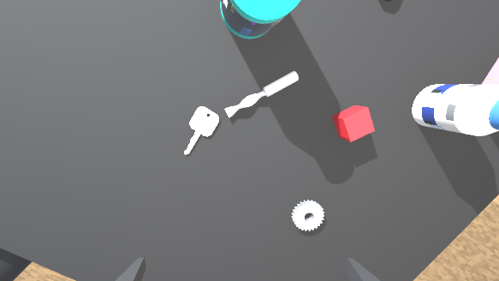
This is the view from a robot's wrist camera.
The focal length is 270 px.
the drill bit at [265, 92] lateral offset from the fingertips	Right: 0.032 metres.
the cube at [353, 122] lateral offset from the fingertips	Right: 0.126 metres.
the gear at [310, 220] lateral offset from the fingertips	Right: 0.097 metres.
the bottle at [459, 108] lateral offset from the fingertips	Right: 0.210 metres.
the bottle at [259, 1] lateral offset from the fingertips	Right: 0.012 metres.
the key at [202, 125] lateral offset from the fingertips	Left: 0.037 metres.
